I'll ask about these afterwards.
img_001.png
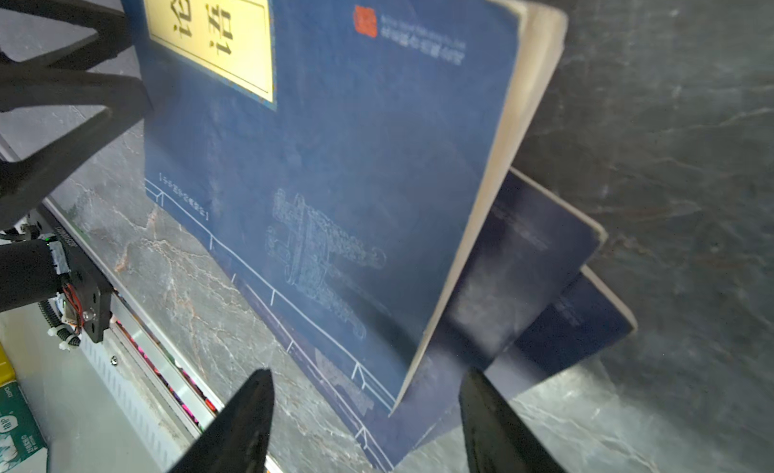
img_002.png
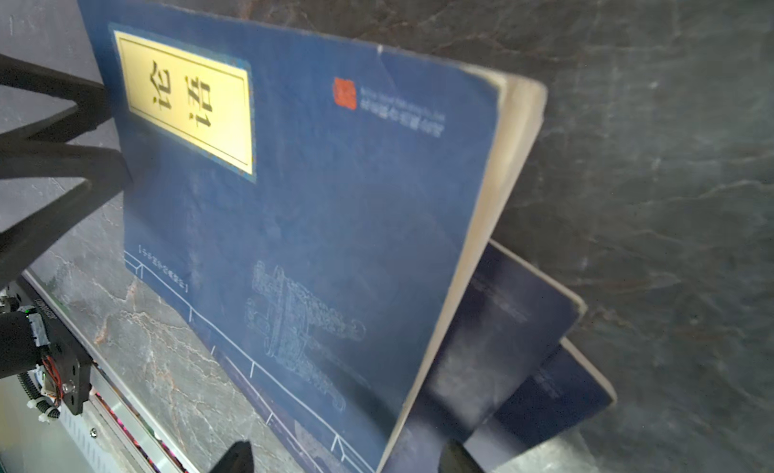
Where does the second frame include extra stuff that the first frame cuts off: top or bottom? top
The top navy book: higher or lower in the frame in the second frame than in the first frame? lower
